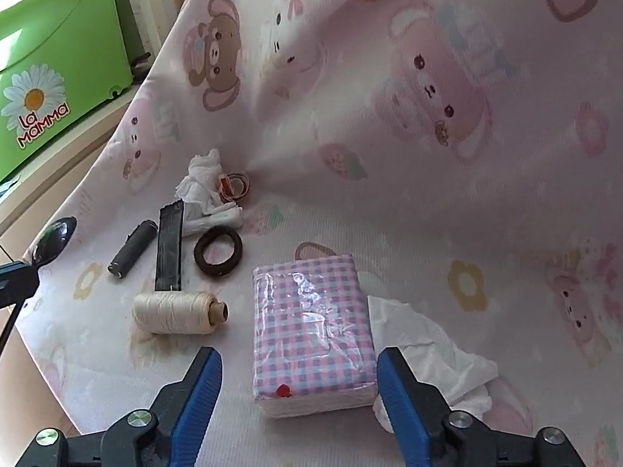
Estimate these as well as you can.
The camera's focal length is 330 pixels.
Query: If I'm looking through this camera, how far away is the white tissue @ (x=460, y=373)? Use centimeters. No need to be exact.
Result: about 13 cm
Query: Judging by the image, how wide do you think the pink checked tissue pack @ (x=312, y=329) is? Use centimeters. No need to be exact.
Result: about 5 cm
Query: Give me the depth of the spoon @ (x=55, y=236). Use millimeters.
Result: about 153 mm
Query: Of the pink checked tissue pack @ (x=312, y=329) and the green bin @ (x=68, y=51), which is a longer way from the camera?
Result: the green bin
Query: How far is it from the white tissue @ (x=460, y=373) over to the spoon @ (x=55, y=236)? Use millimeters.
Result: about 221 mm
